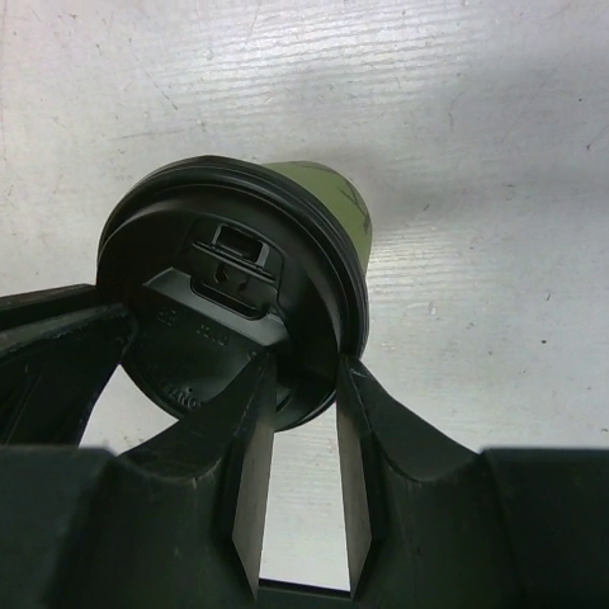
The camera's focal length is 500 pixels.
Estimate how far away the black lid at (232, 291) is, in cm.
14.3
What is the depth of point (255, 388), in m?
0.11
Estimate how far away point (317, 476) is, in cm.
31.5
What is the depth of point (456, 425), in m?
0.28
